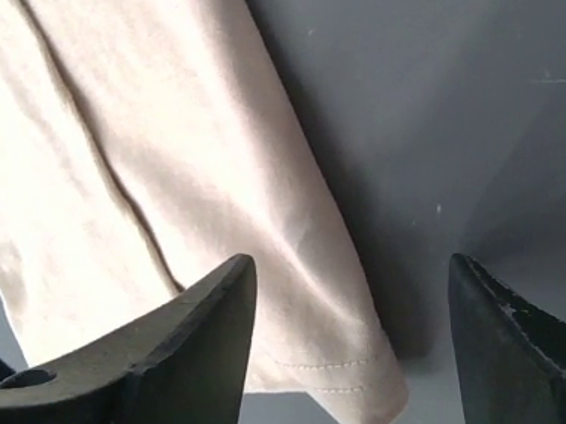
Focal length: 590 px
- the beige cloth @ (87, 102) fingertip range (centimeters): 11.2
